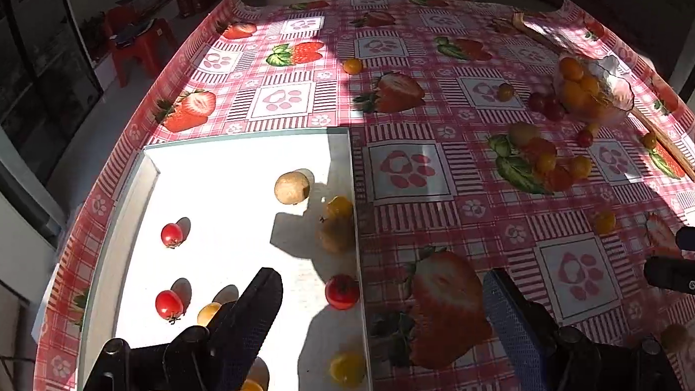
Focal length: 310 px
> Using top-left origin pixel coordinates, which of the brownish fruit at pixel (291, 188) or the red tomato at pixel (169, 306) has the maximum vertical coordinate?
the red tomato
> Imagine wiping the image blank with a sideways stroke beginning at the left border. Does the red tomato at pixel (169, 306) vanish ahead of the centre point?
yes
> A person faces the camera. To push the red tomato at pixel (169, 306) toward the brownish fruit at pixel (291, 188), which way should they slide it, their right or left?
left
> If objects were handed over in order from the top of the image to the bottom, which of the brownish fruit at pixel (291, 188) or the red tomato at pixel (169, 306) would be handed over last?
the red tomato
